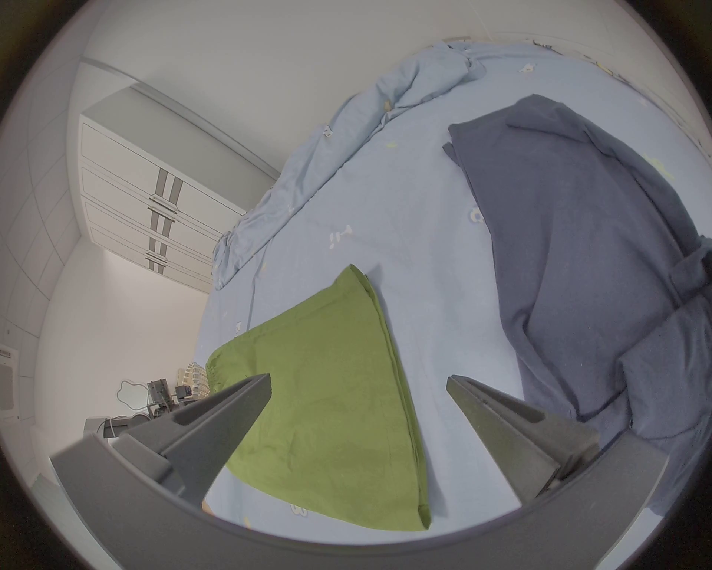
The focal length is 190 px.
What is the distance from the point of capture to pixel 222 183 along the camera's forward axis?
40.00 inches

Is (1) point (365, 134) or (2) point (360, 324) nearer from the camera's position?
(2) point (360, 324)

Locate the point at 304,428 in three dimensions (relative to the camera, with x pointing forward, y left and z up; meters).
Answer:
(0.192, 0.060, -0.170)

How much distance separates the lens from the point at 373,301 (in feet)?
0.697

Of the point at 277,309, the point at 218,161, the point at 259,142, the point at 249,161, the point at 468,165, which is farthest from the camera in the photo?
the point at 249,161

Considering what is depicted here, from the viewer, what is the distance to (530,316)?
0.108 meters

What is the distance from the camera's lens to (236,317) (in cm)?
53.4

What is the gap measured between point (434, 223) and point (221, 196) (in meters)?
1.323

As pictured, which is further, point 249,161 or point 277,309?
point 249,161

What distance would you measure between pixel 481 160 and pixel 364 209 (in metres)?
0.186

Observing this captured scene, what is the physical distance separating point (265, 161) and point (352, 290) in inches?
63.75

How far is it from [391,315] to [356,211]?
19.8 centimetres

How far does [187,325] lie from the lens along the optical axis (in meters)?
2.696

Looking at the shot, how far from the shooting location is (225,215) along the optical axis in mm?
1133

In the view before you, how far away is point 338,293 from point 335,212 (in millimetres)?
190

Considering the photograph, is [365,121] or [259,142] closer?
[365,121]

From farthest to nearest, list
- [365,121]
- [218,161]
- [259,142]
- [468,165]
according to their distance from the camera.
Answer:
[259,142] → [218,161] → [365,121] → [468,165]

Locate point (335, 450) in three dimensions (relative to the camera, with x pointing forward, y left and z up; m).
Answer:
(0.157, 0.020, -0.167)

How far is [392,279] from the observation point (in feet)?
0.701

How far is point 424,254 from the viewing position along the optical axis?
0.198 meters

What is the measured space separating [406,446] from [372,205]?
1.010 feet

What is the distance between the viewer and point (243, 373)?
1.100 feet

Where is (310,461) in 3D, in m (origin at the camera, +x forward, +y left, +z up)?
(0.164, 0.050, -0.195)
